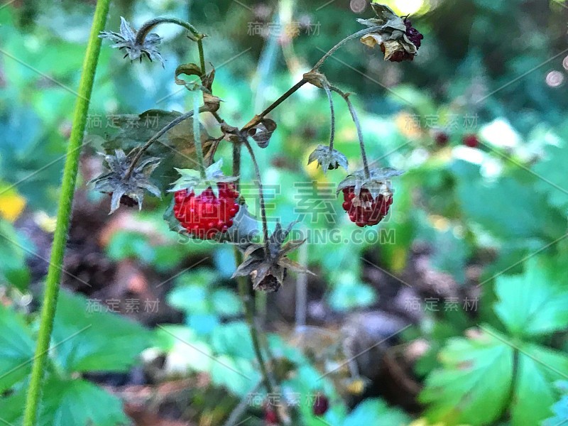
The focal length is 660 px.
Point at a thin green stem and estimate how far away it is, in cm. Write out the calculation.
Position in the image: (260, 194)
Opposite edges: (246, 139), (267, 254)
Span in pixels = sqrt((267 - 246)^2 + (254 - 139)^2) = 117 px
Real span: about 2.1 cm
Distance = focal length * real span / span in pixels = 660 * 2.1 / 117 = 11.8 cm
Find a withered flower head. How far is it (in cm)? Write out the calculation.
Position in the image: (270, 260)
Opposite edges: (251, 277), (304, 239)
Span in pixels = sqrt((304 - 251)^2 + (277 - 239)^2) = 65 px
Real span: about 1.2 cm
Distance = focal length * real span / span in pixels = 660 * 1.2 / 65 = 12.2 cm
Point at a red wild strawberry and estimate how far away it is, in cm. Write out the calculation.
Position in the image: (206, 210)
Opposite edges: (175, 216), (238, 204)
Span in pixels = sqrt((238 - 175)^2 + (216 - 204)^2) = 64 px
Real span: about 1.1 cm
Distance = focal length * real span / span in pixels = 660 * 1.1 / 64 = 11.3 cm
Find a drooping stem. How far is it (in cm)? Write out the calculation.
Position in the image: (304, 81)
Opposite edges: (241, 129), (380, 25)
Span in pixels = sqrt((380 - 241)^2 + (129 - 25)^2) = 174 px
Real span: about 3.0 cm
Distance = focal length * real span / span in pixels = 660 * 3.0 / 174 = 11.4 cm
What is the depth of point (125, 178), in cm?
11.8
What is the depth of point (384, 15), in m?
0.12
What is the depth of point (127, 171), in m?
0.12
